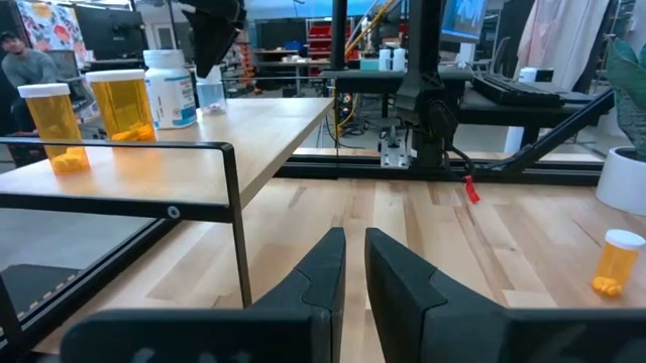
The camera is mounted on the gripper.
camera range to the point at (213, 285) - 34.0 centimetres
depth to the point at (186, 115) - 37.5 centimetres
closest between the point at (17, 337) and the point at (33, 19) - The point at (17, 337)
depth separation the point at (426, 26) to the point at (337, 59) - 57.7 centimetres
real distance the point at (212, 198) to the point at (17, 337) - 22.4 centimetres
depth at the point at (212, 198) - 19.1 centimetres
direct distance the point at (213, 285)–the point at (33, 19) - 440.0 centimetres
